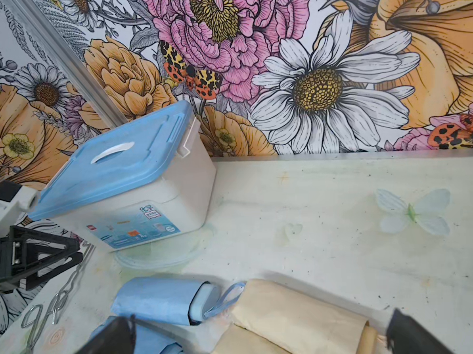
How far should the end effector advance along its axis to be level with the cream umbrella handle seen at column 367, row 341? No need to be exact.
Answer: 12 centimetres
Am I to the right of the cream umbrella handle seen at column 367, row 341, meaning I should slide left?
Answer: No
How far should you strafe to line up with the blue umbrella handle seen at column 208, row 297? No need to be exact.
Answer: Left by 9 centimetres
Please estimate how far the blue umbrella handle seen at column 208, row 297 lies ahead of the gripper tips along its pointing axis. No need to be exact.
Answer: 23 centimetres
Based on the hand-eye camera, up or down to aim at the cream umbrella handle seen at column 367, row 341?
Answer: Down
